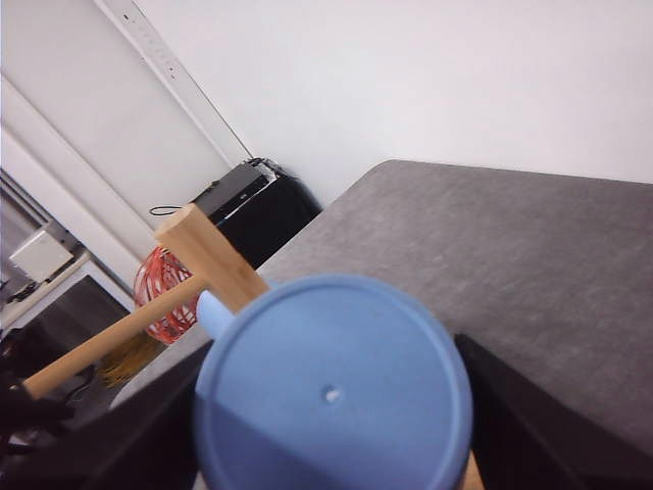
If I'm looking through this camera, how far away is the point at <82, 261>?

200.5 cm.

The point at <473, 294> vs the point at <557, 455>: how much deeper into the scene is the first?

About 50.4 cm further away.

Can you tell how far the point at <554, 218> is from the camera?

Maybe 59.5 cm.

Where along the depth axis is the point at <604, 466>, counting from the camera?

I'd estimate 6.8 cm.

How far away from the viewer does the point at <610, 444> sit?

Somewhere near 7.0 cm.

